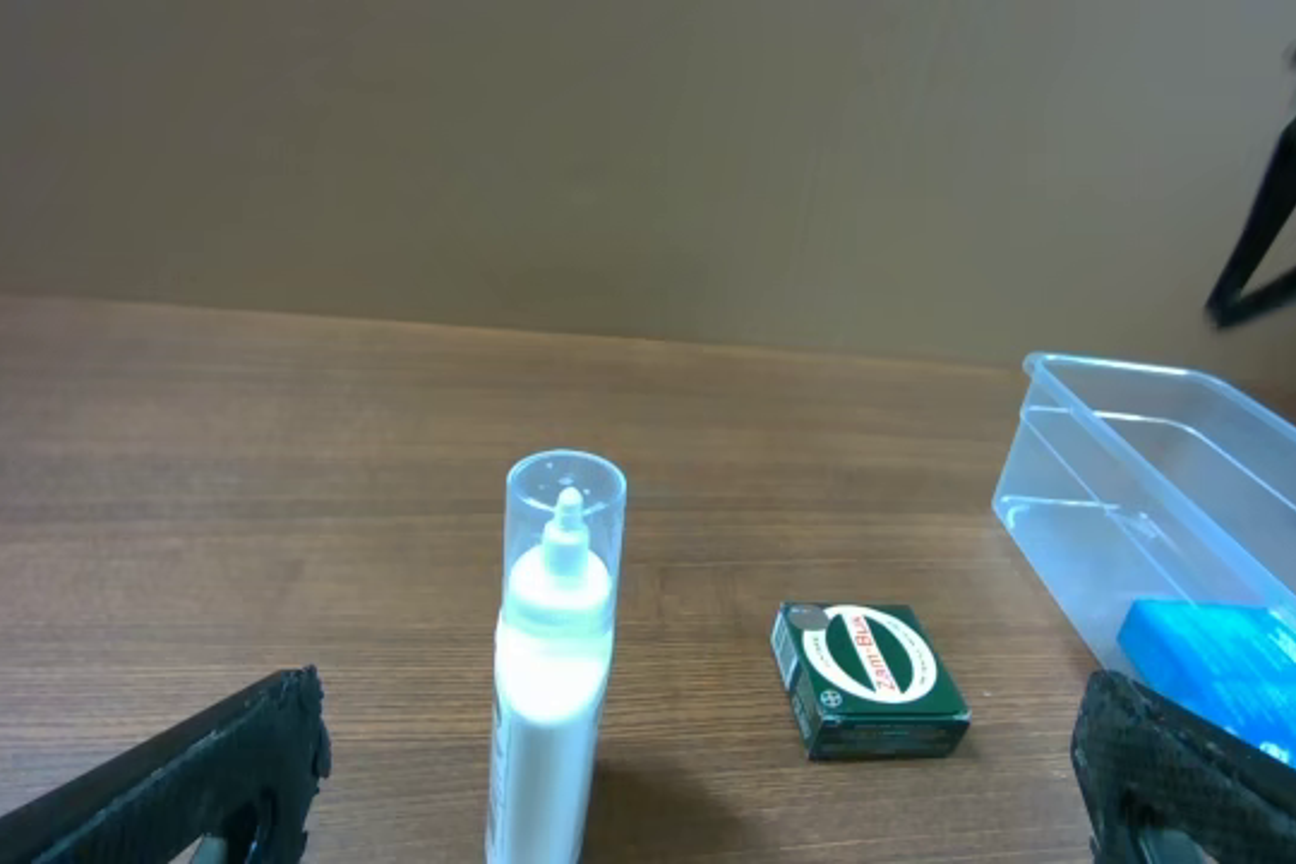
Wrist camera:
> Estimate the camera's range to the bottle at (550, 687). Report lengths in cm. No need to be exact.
The depth is 18 centimeters.
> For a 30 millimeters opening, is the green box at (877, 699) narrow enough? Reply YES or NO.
NO
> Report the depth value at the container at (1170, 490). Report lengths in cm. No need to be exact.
Looks like 33 centimeters.
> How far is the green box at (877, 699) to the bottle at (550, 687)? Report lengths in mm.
Approximately 164 millimeters.
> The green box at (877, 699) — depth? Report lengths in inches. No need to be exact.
Roughly 12 inches.
